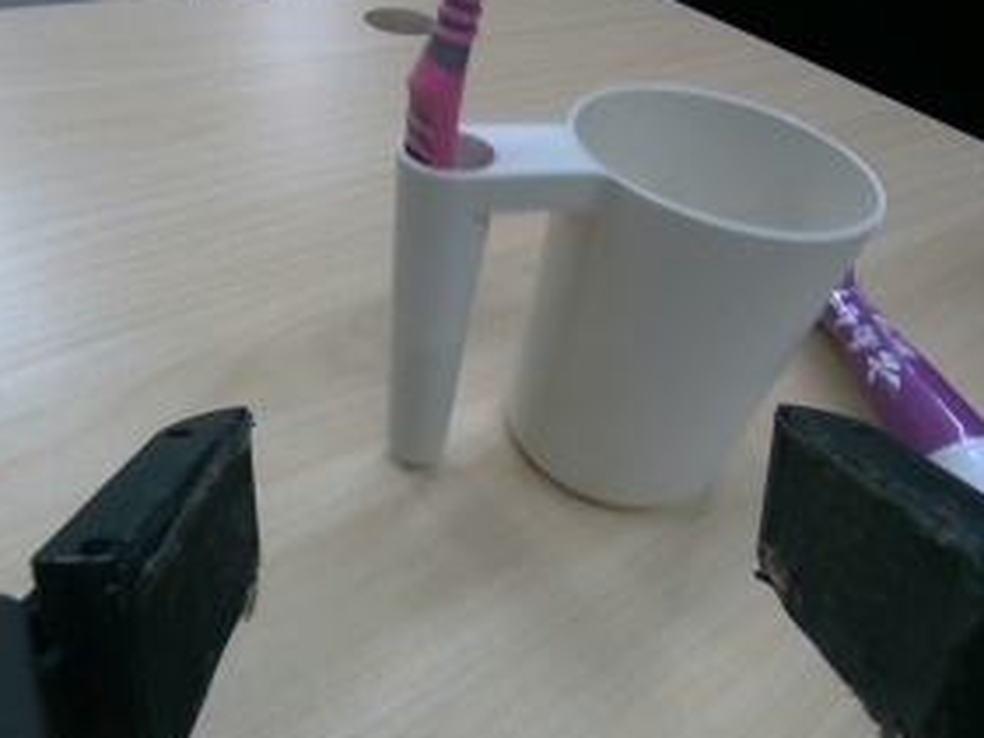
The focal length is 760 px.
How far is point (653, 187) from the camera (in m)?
0.220
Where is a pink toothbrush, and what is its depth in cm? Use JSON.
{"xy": [442, 75], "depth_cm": 14.3}
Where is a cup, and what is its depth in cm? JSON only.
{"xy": [681, 313], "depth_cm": 17.3}
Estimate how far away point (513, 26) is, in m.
0.518
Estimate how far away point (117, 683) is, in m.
0.067
